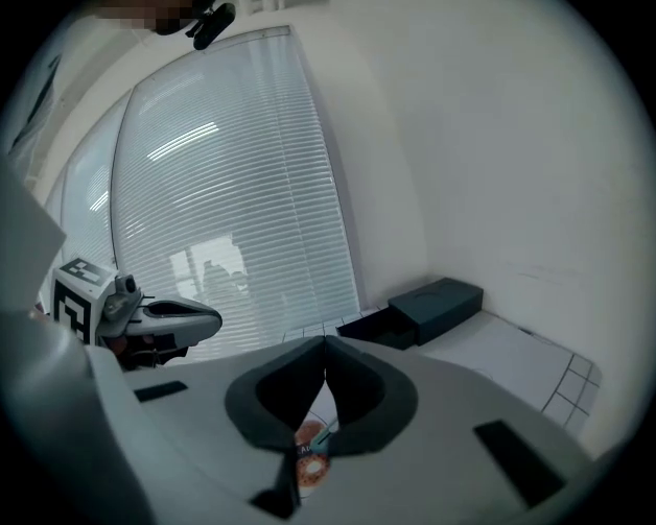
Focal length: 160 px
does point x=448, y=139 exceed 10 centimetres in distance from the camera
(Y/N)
Y.

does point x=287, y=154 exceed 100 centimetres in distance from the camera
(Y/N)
N.

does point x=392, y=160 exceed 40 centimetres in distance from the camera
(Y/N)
Y.

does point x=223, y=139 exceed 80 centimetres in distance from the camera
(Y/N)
N.

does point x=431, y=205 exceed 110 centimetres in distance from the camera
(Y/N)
N.

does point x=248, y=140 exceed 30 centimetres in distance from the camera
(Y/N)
Y.

